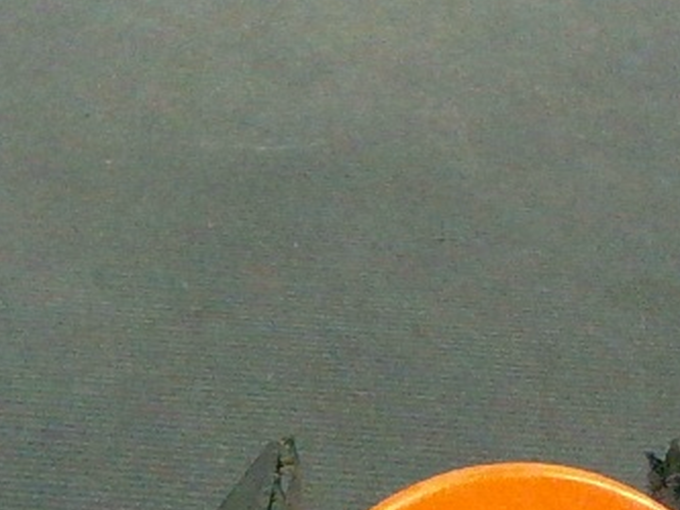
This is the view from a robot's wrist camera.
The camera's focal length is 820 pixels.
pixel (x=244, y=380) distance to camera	30.3 cm
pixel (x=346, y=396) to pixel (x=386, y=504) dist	22.5 cm
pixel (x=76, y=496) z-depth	27.7 cm
